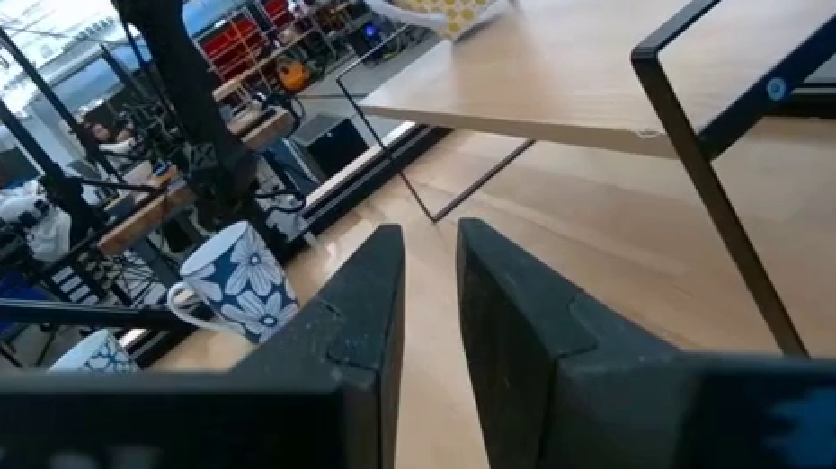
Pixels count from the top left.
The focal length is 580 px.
fingers to the handle @ (434, 20) how far
Tell me briefly. My estimate: 42.9cm.
